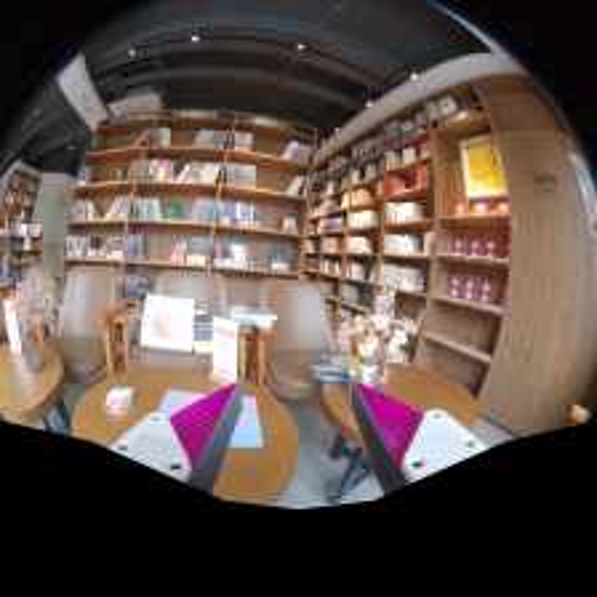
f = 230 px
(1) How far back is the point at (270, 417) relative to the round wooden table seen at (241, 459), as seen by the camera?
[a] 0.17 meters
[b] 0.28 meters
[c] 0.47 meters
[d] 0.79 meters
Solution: a
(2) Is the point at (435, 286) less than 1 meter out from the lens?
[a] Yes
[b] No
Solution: b
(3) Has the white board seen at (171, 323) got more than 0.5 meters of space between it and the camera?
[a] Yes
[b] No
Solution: a
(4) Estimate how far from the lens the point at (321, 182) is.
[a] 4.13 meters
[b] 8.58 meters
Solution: a
